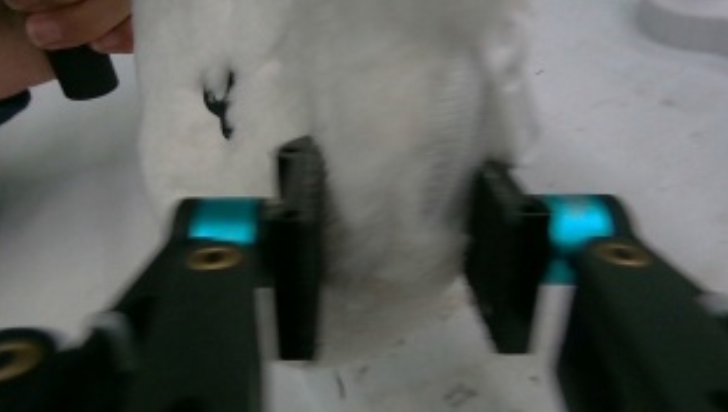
1. Now determine: the surface at <434, 26> or the surface at <703, 221>, which is farther from the camera?
(A) the surface at <434, 26> (B) the surface at <703, 221>
B
2. is the surface at <708, 73> behind the surface at <246, 225> depth-wise
(A) No (B) Yes
B
3. does the surface at <373, 204> sit further than 2 in away from the lens
(A) Yes (B) No
A
4. Compute the depth of the surface at <380, 286> in camera coordinates.
(A) 1.6 in (B) 1.0 in (C) 4.1 in (D) 2.6 in
C
5. Depth reading at the surface at <368, 179>?
(A) 3.9 in (B) 1.9 in
A
6. How far do you reckon the surface at <246, 225> is from the surface at <708, 73>?
(A) 16.4 in (B) 33.9 in (C) 70.1 in (D) 7.9 in
D
